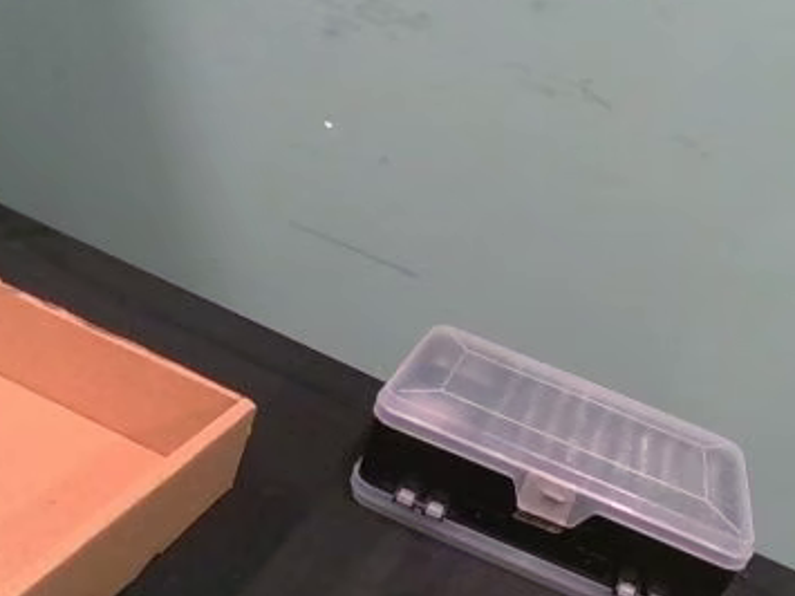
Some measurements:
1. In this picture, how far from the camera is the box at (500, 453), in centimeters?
Its depth is about 33.3 centimeters.
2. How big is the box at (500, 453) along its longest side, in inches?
Roughly 5.9 inches.
